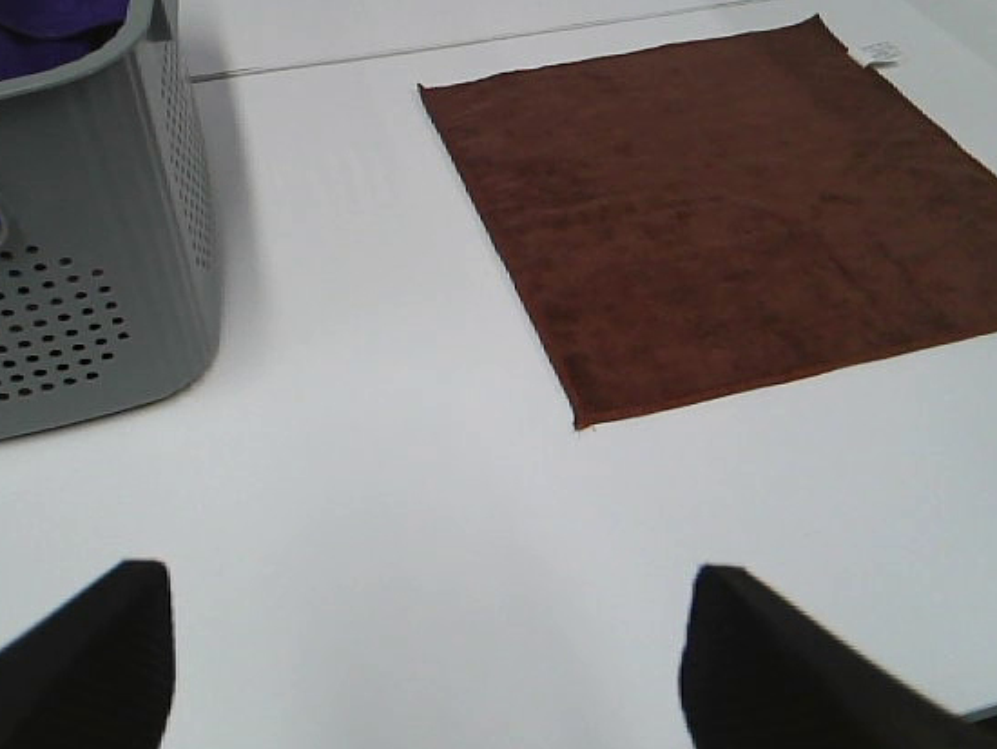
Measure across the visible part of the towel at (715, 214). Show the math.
True size: about 32.8 cm
Edge pixels: (503, 257), (978, 162)
Size in the image = sqrt((978 - 503)^2 + (257 - 162)^2) = 484 px
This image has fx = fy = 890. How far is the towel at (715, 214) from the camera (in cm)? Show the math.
Distance = focal length * true size / size in the image = 890 * 32.8 / 484 = 60.3 cm
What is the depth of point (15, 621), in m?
0.395
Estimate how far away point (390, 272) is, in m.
0.540
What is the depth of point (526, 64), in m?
0.696
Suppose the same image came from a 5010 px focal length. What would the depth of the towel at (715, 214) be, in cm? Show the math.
Distance = focal length * true size / size in the image = 5010 * 32.8 / 484 = 339.5 cm
